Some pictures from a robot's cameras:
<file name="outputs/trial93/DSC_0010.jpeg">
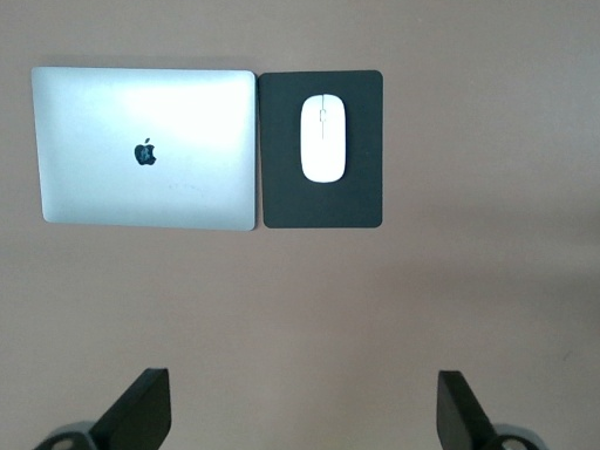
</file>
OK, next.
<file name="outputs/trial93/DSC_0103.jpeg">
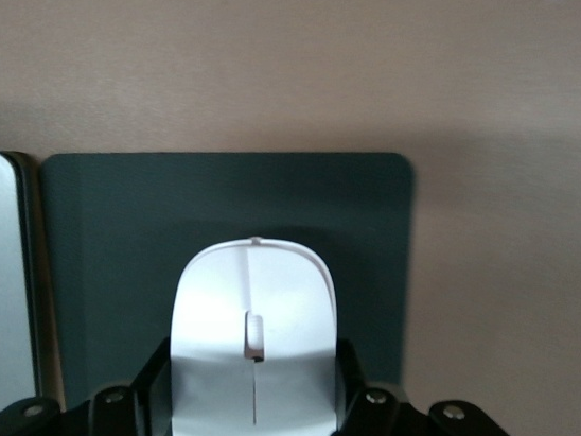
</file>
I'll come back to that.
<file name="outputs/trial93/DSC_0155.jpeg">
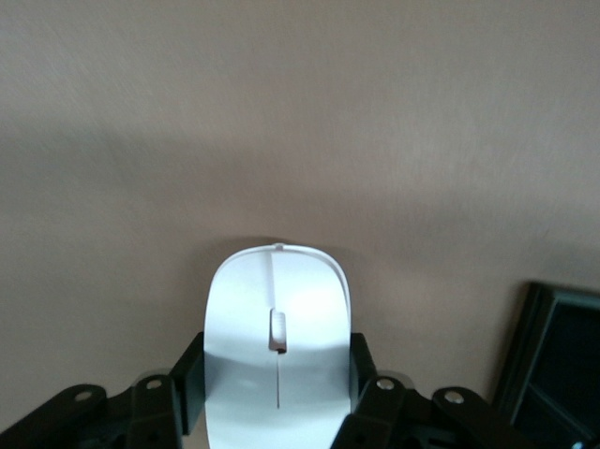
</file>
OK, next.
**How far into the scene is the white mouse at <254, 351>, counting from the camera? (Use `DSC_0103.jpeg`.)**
13.2 centimeters

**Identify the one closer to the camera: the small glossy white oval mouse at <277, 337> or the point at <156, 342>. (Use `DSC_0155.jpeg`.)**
The small glossy white oval mouse at <277, 337>

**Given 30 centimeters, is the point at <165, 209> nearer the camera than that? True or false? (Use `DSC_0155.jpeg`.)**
True

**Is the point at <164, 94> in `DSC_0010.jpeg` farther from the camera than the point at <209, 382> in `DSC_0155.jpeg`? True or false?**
True

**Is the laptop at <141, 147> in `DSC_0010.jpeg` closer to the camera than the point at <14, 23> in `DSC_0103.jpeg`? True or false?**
False

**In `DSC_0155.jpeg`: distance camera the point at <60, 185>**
14.9 centimeters

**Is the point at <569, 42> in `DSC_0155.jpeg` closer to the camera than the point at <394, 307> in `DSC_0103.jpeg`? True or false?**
True

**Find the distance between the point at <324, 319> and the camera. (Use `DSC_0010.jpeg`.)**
65.5 centimeters

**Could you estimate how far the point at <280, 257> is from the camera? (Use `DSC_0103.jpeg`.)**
13.6 centimeters

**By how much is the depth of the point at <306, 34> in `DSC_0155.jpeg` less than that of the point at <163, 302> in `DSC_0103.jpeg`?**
4.4 centimeters

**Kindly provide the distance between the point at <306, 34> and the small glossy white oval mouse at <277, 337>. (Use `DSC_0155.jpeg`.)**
11.7 centimeters

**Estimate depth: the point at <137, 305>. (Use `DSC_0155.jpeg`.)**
16.0 centimeters

